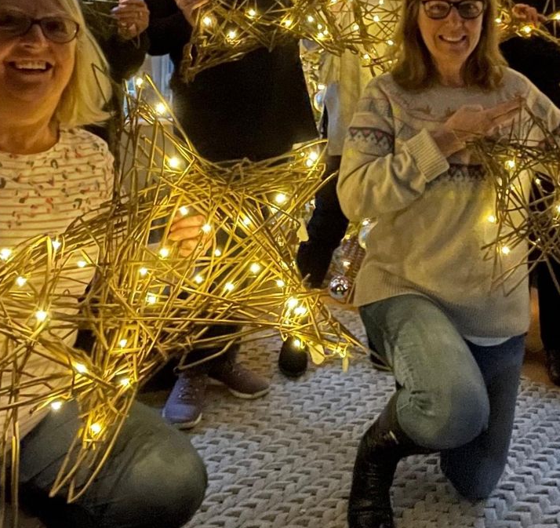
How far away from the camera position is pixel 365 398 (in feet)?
7.06

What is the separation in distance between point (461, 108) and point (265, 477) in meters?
0.95

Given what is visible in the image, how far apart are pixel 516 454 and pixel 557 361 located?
0.54 m

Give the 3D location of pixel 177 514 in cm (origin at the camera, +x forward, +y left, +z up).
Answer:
(129, 17, -42)

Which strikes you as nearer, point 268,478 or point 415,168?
point 415,168

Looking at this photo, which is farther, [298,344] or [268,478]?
[268,478]

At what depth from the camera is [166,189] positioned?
3.57 ft

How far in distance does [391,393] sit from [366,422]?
22 centimetres

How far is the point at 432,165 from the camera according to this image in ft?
4.40

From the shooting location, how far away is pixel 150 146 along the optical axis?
1.04 metres

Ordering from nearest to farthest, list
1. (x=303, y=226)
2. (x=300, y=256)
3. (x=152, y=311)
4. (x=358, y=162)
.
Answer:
1. (x=152, y=311)
2. (x=303, y=226)
3. (x=358, y=162)
4. (x=300, y=256)

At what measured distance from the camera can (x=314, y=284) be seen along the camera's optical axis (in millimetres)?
2579

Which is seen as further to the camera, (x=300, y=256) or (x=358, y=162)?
(x=300, y=256)

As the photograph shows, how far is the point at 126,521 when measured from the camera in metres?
1.27

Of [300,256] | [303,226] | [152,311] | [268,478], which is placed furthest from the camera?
[300,256]

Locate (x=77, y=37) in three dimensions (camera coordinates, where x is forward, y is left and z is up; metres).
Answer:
(1.23, 0.33, 0.37)

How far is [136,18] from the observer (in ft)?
4.77

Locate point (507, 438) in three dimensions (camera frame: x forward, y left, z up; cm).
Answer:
(163, -50, -38)

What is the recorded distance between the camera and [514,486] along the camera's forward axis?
5.56 feet

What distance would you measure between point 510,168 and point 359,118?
1.04 ft

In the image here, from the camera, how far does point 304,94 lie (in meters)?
2.02

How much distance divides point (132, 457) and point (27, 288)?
1.48 feet

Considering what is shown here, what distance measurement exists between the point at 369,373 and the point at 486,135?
1.17 metres
